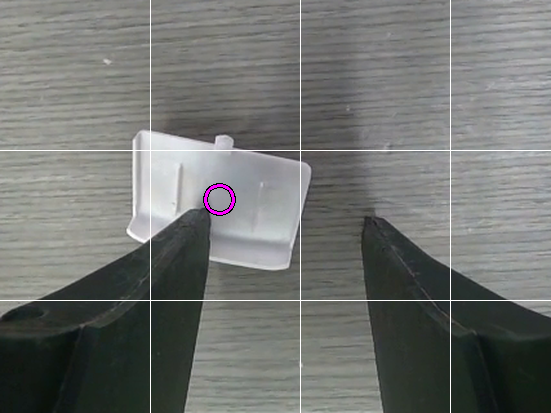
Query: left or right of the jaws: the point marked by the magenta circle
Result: left
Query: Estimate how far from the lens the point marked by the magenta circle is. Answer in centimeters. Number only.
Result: 14.4
